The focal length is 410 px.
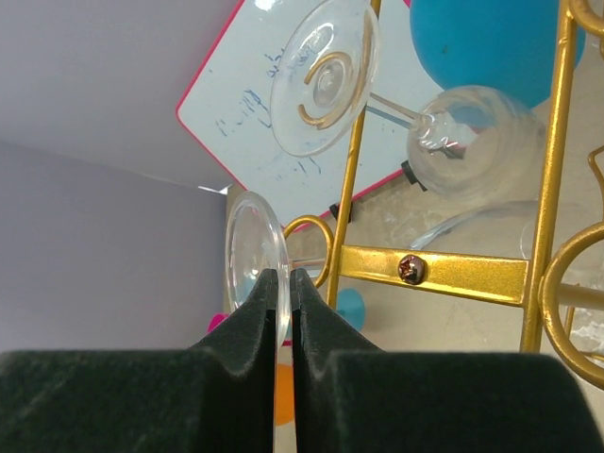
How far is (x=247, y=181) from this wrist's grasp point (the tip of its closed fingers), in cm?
58.1

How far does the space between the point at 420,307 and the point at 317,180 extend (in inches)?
9.52

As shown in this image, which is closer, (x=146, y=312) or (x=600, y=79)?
(x=600, y=79)

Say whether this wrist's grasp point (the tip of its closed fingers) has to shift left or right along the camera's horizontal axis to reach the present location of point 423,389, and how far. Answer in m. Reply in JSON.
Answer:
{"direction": "right", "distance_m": 0.016}

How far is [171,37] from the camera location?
58.5 cm

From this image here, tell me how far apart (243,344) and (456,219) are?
0.46 meters

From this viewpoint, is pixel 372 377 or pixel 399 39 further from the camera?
pixel 399 39

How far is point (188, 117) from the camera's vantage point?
2.241 ft

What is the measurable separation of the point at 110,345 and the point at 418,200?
0.70 m

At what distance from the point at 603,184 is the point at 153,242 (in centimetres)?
86.5

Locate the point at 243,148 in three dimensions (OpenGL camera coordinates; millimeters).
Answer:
(-95, 126, -667)

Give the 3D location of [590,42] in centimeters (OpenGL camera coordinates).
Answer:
(28.8, 18.4, -41.8)

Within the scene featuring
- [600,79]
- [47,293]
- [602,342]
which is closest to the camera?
[602,342]

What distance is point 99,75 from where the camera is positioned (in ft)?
2.16

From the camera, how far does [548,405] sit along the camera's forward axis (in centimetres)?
3.2

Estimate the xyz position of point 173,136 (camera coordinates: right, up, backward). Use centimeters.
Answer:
(-26.5, 18.5, -83.7)

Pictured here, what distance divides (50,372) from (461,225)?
1.676 feet

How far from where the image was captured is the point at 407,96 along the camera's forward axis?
0.48 metres

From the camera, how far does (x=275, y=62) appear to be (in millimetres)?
534

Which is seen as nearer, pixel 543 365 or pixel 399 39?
pixel 543 365

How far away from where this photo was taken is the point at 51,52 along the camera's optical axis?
1.984ft

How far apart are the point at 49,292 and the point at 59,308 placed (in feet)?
0.13

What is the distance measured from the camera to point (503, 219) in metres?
0.46

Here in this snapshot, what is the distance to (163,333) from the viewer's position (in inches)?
36.30

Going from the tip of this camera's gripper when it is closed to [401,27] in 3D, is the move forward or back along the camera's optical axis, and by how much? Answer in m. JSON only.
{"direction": "forward", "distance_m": 0.283}

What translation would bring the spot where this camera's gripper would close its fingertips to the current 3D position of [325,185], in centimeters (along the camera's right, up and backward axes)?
(4.1, 8.1, -48.6)

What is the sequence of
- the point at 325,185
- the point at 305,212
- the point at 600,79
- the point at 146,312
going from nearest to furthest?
the point at 600,79 < the point at 325,185 < the point at 305,212 < the point at 146,312
